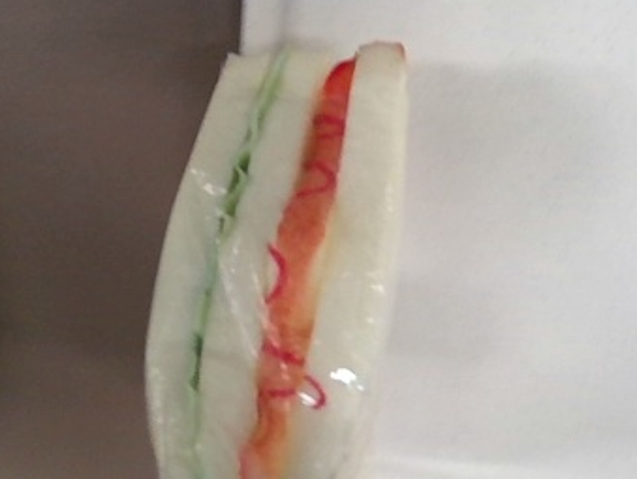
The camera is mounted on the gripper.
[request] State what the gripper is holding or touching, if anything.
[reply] No gripper is visible, so I can't tell.
[request] In terms of distance from the camera, does the sandwich @ (290, 273) exceed the surface at (559, 36)? Answer yes or no.
[reply] no
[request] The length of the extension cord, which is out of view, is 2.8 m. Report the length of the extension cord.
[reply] The extension cord is 2.8 m long.
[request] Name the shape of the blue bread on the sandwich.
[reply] The bread is white, not blue.
[request] How far does the point @ (624, 218) sit from the sandwich @ (290, 273), in centimetres?
[reply] approx. 15.0cm
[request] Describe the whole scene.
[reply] A sandwich with white bread, in what looks like clear plastic wrap, is seen close up. It has a thin green layer and a reddish-orange filling with thin red squiggles. Behind it, the background is dark greyish-brown on the left and plain white on the right.
[request] Estimate how far from the lens the surface at (359, 369) is. Give it in centimetres.
[reply] approx. 14.1cm
